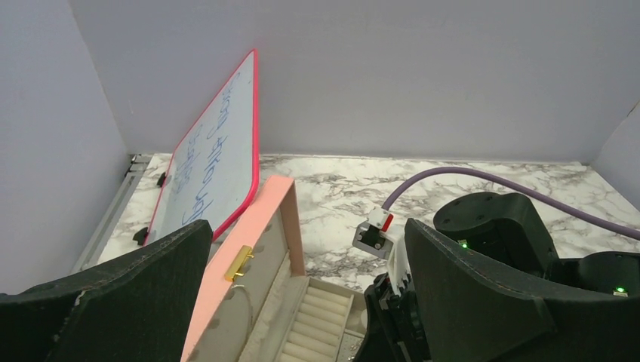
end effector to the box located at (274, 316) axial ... 1.8 in
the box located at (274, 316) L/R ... left
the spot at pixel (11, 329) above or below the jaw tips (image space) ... below
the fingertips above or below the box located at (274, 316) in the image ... above
